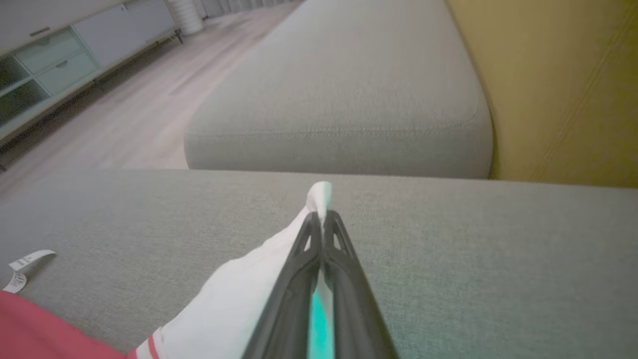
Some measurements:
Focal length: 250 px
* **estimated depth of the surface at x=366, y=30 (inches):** 21.9
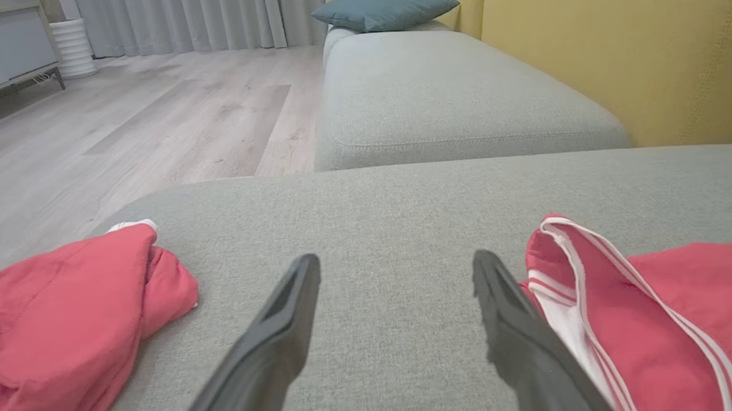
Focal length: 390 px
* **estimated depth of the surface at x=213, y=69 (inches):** 113.5
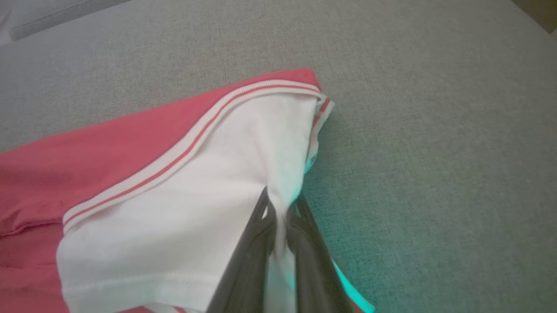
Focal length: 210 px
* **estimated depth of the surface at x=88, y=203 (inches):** 5.8
